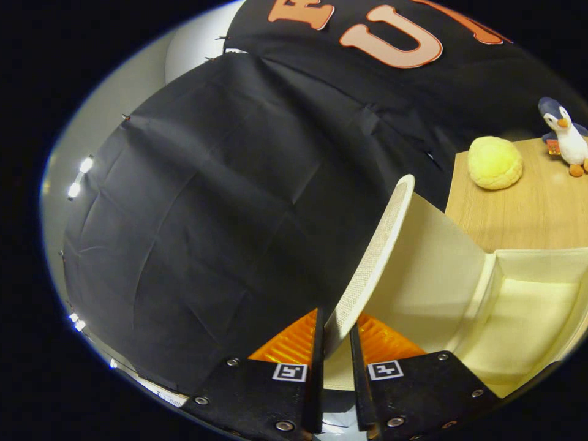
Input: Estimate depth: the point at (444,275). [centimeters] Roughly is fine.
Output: Approx. 16cm.
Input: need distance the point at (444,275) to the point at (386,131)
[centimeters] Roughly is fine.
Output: Approx. 85cm.
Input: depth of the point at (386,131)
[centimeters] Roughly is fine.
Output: Approx. 77cm.
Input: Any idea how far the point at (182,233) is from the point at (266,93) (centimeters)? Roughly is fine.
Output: Approx. 71cm.
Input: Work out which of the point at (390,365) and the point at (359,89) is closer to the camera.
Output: The point at (390,365).
